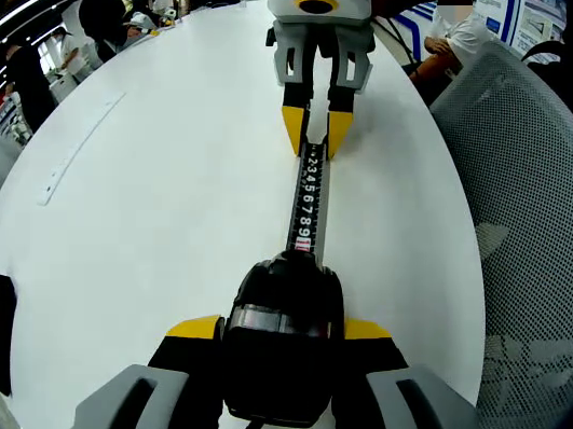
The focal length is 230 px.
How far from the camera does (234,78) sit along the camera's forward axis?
32.7 centimetres

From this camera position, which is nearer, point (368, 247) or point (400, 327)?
point (400, 327)

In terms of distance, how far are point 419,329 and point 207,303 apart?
0.162 metres

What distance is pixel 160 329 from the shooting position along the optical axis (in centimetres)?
14.2

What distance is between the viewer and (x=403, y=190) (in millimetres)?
199

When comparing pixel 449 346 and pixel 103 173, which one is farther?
pixel 103 173

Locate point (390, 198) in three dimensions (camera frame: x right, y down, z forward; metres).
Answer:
(0.095, -0.014, 0.195)

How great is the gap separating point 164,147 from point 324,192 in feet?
0.657

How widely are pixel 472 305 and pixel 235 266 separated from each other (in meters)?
0.207

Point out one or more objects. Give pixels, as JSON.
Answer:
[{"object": "grey mesh chair", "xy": [550, 222]}, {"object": "black tape measure case", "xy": [283, 329]}]

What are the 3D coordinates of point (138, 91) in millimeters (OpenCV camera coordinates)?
(-313, -262, 356)

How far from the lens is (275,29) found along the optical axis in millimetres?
158

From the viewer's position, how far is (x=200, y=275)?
165 mm

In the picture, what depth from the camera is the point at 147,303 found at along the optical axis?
0.152 metres

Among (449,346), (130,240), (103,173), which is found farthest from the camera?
(103,173)

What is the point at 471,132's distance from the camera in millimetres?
203

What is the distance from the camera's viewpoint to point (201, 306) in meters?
0.153

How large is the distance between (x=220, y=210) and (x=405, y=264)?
0.162 m
